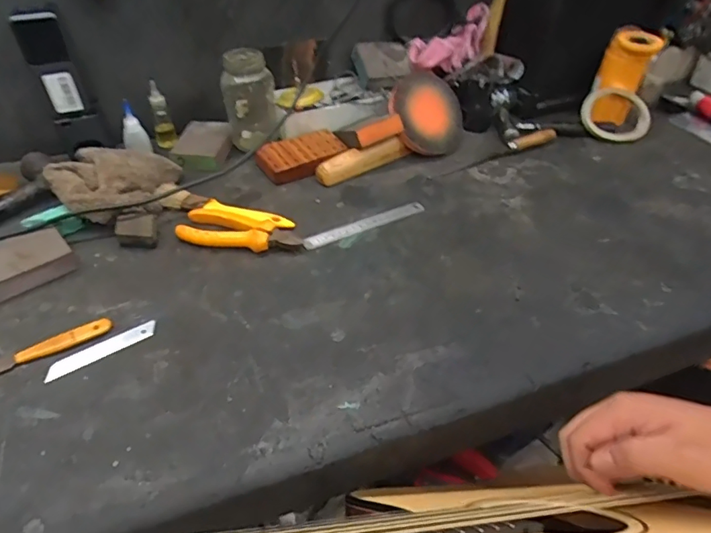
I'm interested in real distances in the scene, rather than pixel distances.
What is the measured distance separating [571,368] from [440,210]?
26.2cm

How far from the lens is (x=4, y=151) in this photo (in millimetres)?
711

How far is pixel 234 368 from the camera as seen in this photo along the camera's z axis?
1.526 ft

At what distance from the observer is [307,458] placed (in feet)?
1.328

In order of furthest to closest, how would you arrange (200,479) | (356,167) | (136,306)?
1. (356,167)
2. (136,306)
3. (200,479)

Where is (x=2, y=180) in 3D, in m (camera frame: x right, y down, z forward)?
(-0.471, -0.114, 0.650)

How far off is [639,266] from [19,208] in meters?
0.751

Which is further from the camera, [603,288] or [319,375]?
[603,288]

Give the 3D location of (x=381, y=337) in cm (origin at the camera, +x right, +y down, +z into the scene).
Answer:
(2.6, 7.1, 49.6)

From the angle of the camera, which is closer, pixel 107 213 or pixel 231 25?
pixel 107 213

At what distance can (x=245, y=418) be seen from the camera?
429mm

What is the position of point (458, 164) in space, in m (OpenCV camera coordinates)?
(0.153, -0.151, 0.744)

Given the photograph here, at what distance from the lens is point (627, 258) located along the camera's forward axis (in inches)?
23.35

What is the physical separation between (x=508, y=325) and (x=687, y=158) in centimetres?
45.2

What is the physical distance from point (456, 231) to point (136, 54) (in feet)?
1.657

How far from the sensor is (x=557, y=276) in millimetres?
571

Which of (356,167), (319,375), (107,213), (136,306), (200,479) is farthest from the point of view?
(356,167)

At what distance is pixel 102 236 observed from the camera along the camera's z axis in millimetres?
595

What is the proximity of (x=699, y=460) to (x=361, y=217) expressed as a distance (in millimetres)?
413

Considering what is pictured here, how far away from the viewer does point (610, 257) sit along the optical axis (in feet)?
1.955

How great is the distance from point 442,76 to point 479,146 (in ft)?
0.417

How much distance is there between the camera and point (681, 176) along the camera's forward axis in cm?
71.0

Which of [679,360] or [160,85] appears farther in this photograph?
[160,85]
